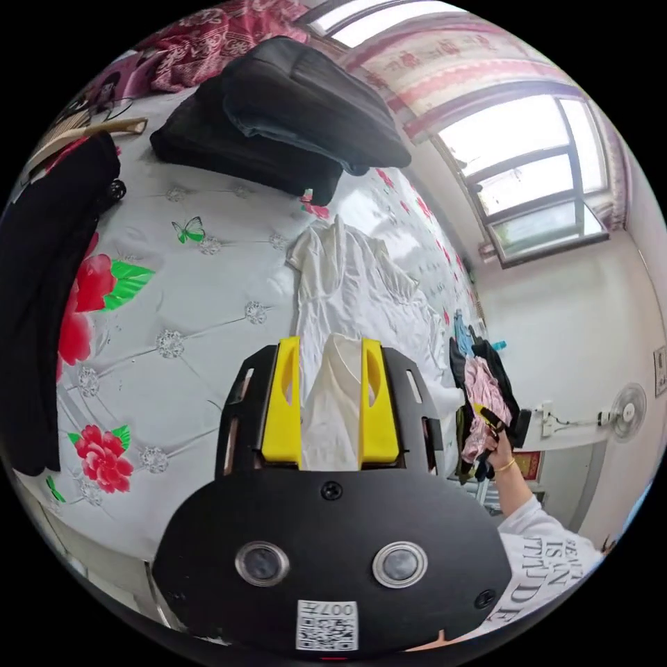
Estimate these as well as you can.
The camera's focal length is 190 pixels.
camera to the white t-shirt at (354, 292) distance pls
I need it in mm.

Approximately 417 millimetres.

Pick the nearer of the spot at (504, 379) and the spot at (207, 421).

Going with the spot at (207, 421).

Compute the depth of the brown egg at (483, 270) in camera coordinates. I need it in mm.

I'd need a view that shows the brown egg, and this one doesn't.

